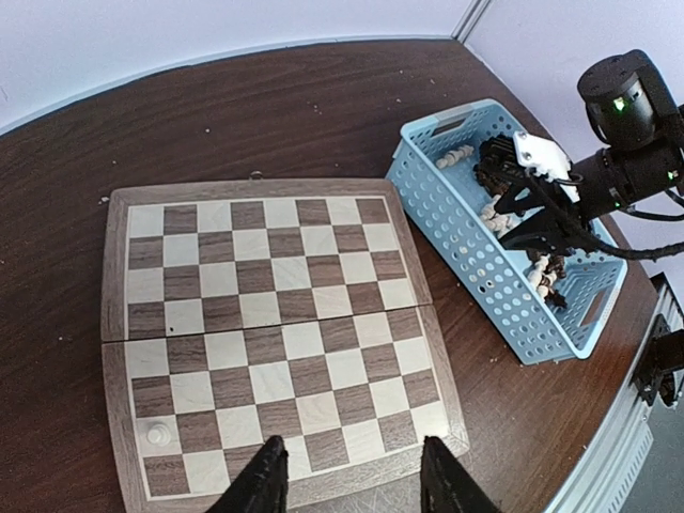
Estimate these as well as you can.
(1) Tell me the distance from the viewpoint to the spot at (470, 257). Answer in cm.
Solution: 35.0 cm.
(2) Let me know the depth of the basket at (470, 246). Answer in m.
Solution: 0.342 m.
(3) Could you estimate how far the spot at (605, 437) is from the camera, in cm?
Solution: 36.1 cm.
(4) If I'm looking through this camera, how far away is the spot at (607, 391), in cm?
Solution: 39.4 cm.
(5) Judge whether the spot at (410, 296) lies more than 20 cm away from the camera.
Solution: Yes.
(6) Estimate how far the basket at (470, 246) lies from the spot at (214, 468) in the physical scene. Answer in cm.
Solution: 29.9 cm.
